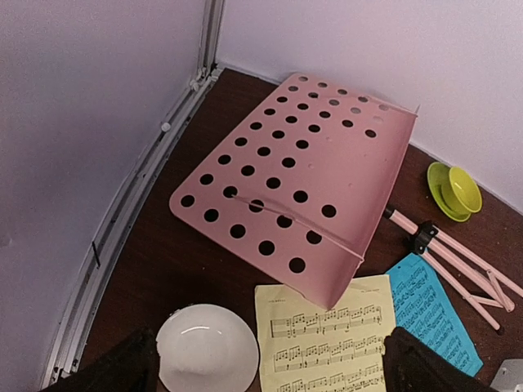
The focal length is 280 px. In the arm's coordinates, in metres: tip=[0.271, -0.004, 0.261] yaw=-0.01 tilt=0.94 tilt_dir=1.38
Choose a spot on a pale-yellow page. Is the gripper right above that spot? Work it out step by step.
Pale-yellow page: at (316, 350)
Going straight down, the gripper lands at: (222, 340)
Error right in the image ~ 0.128 m
Error up in the image ~ -0.013 m
Image right, in the arm's axes = (cos(yaw), sin(yaw)) = (cos(-0.01), sin(-0.01)) = (1.000, -0.010)
Image up, in the arm's axes = (-sin(yaw), cos(yaw)) = (0.010, 1.000)
Move = error right * image right + error up * image up = 0.128 * (1.000, -0.010) + (-0.013) * (0.010, 1.000) = (0.128, -0.014) m
Target = tip + move = (0.271, -0.004) + (0.128, -0.014) = (0.399, -0.018) m
Distance to move = sqrt(0.128**2 + (-0.014)**2) = 0.129 m
Lined up (within 0.02 m)? 0.129 >= 0.02, so no
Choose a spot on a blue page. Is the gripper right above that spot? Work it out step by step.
Blue page: at (426, 314)
Going straight down, the gripper lands at: (222, 340)
Error right in the image ~ 0.341 m
Error up in the image ~ 0.027 m
Image right, in the arm's axes = (cos(yaw), sin(yaw)) = (cos(-0.01), sin(-0.01)) = (1.000, -0.010)
Image up, in the arm's axes = (-sin(yaw), cos(yaw)) = (0.010, 1.000)
Move = error right * image right + error up * image up = 0.341 * (1.000, -0.010) + 0.027 * (0.010, 1.000) = (0.341, 0.024) m
Target = tip + move = (0.271, -0.004) + (0.341, 0.024) = (0.612, 0.020) m
Distance to move = sqrt(0.341**2 + 0.024**2) = 0.342 m
Lined up (within 0.02 m)? 0.342 >= 0.02, so no
